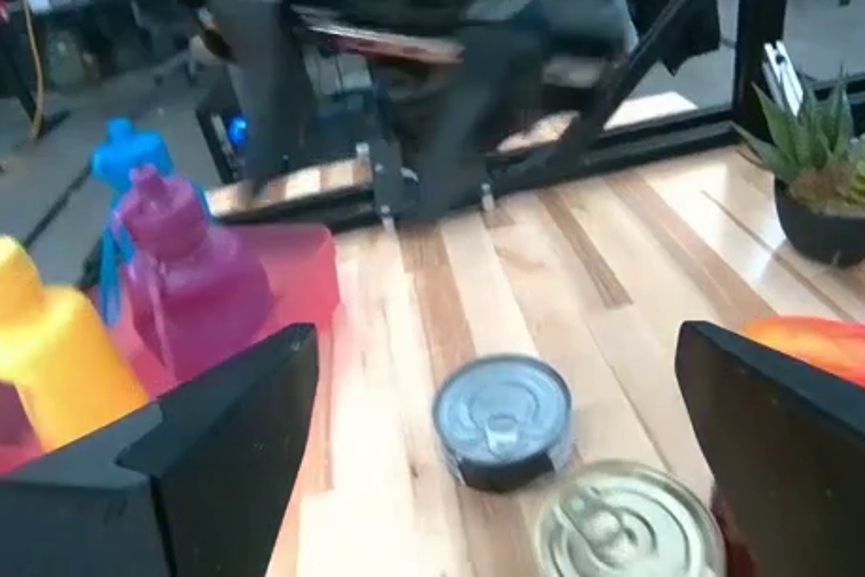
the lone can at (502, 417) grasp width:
84 millimeters.
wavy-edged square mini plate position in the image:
Not visible.
